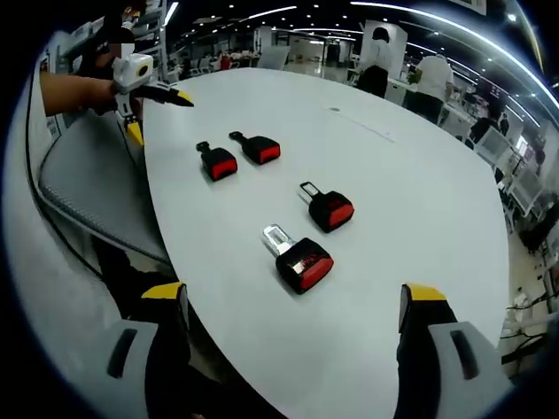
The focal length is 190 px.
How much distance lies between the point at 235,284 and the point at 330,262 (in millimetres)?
111

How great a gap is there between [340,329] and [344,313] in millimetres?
20

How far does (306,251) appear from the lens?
203 mm

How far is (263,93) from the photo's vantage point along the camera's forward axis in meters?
0.759

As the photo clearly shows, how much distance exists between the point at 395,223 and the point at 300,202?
16.5 cm

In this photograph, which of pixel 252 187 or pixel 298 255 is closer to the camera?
pixel 298 255

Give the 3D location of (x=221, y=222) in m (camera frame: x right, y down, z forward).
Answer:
(-0.083, 0.019, 0.261)

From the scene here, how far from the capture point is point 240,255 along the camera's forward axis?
22.6 centimetres

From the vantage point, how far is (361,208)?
0.954 feet

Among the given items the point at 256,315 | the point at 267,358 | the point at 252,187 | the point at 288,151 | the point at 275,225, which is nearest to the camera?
the point at 267,358

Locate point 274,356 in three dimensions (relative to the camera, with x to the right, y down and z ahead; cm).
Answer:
(-0.7, 14.6, 14.4)

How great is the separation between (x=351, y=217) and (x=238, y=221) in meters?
0.165

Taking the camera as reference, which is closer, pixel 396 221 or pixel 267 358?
pixel 267 358

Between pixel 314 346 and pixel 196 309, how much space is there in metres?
0.133

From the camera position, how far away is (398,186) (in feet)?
1.126

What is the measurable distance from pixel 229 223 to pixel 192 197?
9.3 centimetres

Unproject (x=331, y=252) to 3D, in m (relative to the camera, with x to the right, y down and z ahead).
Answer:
(0.068, 0.055, 0.234)

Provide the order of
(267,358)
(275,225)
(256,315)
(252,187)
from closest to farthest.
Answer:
(267,358), (256,315), (275,225), (252,187)

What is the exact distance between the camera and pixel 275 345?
0.153 m

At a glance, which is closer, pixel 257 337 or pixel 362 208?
pixel 257 337

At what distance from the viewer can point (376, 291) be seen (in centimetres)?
19.3

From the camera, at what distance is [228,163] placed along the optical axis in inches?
12.64

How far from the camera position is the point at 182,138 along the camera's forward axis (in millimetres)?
451
